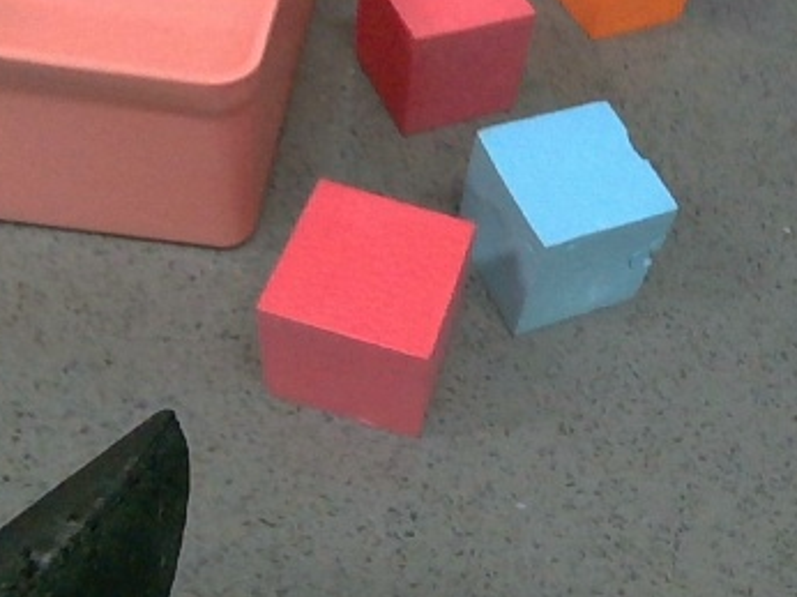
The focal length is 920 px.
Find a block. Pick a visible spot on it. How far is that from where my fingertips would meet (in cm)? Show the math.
Where the fingertips would meet: at (573, 450), depth ≈ 10.2 cm
Block: at (570, 210), depth ≈ 33.1 cm
Forward = object depth - fingertip depth = 33.1 - 10.2 = 22.9 cm
Right of the fingertips ≈ 2.2 cm
Down from the fingertips ≈ -4.4 cm
Total distance = √(forward² + right² + down²) = √(22.9² + 2.2² + (-4.4)²) = 23.4 cm
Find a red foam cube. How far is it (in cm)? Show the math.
Position in the image: (360, 298)
Edge pixels: (327, 412), (389, 200)
Apparent size = √((389 - 327)² + (412 - 200)²) = 221 px
Actual size ≈ 7.9 cm
Depth = focal length · actual size / apparent size = 920 · 7.9 / 221 = 32.9 cm
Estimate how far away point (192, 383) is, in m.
0.335
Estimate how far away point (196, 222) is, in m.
0.354
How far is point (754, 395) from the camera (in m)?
0.369
